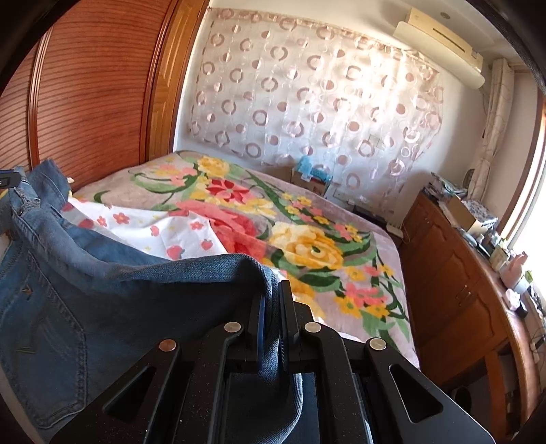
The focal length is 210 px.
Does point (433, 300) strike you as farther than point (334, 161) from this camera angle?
No

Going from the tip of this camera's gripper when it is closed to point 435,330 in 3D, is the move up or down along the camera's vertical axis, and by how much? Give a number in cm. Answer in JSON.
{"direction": "down", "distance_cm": 50.4}

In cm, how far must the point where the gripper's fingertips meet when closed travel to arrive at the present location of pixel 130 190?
75.9

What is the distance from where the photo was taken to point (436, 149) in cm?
133.7

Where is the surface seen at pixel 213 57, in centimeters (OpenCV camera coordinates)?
(-51.9, -159.8, 144.0)

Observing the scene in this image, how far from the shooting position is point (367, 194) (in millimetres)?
1701

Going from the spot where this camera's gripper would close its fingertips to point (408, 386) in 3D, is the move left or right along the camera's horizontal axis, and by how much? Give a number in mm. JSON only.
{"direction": "right", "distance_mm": 43}

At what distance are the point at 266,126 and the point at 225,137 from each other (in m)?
0.397

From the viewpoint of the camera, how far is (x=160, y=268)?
13.8cm

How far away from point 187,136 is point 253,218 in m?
1.631

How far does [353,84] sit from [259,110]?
2.697ft

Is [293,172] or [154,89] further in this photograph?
[293,172]

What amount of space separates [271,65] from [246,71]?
0.217 meters

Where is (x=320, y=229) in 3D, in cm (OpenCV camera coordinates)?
(20.1, -2.2, 87.3)

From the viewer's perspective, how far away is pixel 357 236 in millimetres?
939

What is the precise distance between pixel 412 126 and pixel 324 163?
84.7 centimetres

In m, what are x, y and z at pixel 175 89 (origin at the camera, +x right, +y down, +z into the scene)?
(-0.874, -1.334, 1.546)

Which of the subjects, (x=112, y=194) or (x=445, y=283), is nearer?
(x=112, y=194)

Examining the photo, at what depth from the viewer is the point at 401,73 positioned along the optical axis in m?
1.149

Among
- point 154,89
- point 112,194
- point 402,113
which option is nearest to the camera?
point 112,194

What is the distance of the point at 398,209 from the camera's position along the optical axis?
167.2cm

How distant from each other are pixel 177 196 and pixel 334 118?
1.415 m

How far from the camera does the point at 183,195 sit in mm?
736

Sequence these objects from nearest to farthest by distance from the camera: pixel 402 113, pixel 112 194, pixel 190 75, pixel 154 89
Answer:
pixel 112 194
pixel 154 89
pixel 402 113
pixel 190 75

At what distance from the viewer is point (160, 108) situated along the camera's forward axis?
1.531 metres

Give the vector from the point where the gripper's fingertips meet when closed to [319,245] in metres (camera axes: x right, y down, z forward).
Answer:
(0.172, -0.001, 0.643)

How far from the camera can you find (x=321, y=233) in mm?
849
